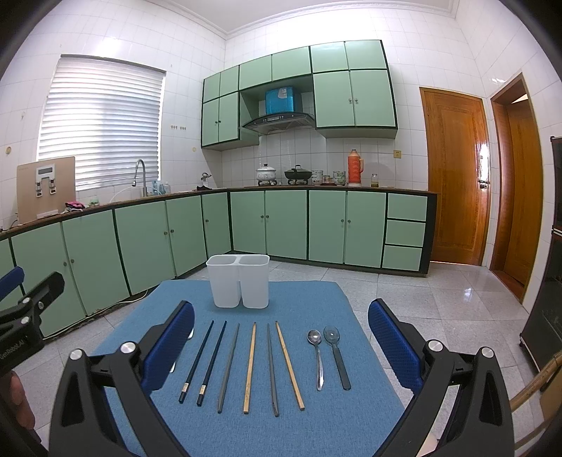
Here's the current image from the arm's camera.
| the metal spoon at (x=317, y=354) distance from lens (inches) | 14.0 |
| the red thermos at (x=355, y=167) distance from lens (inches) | 71.3 |
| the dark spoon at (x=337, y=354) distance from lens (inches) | 13.9 |
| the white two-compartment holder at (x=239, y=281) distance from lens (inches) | 20.3 |
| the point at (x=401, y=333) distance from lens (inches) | 3.1 |
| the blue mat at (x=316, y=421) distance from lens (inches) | 8.6 |
